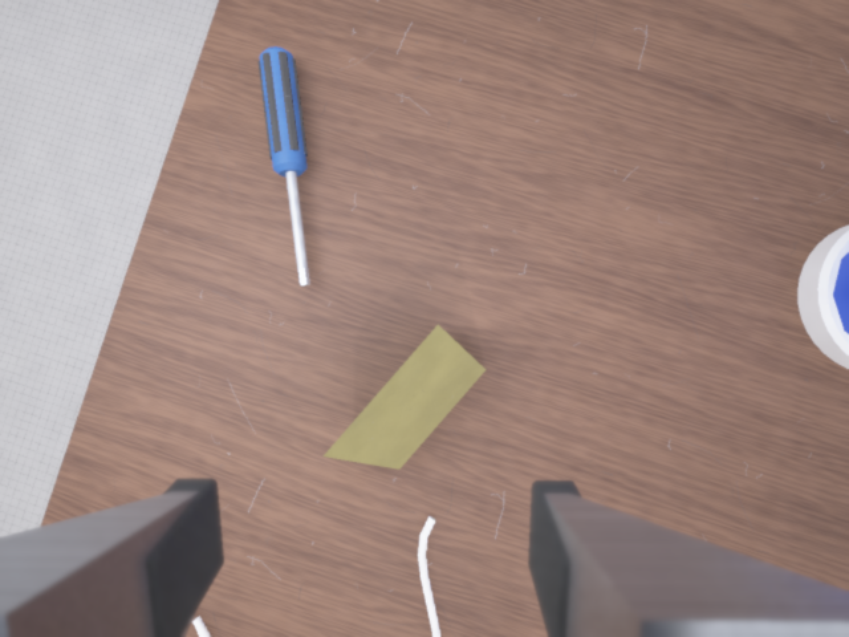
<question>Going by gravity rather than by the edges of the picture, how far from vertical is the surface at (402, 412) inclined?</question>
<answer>24°</answer>
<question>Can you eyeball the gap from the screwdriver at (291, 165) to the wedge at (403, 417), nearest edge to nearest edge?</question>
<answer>0.075 m</answer>
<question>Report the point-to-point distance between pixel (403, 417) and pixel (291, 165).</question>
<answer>0.158 m</answer>
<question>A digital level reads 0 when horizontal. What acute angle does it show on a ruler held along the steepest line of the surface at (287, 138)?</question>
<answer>9°</answer>
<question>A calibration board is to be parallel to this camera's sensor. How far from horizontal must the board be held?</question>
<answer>4°</answer>
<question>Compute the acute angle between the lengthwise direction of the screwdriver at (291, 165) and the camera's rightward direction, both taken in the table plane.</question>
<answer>82°</answer>
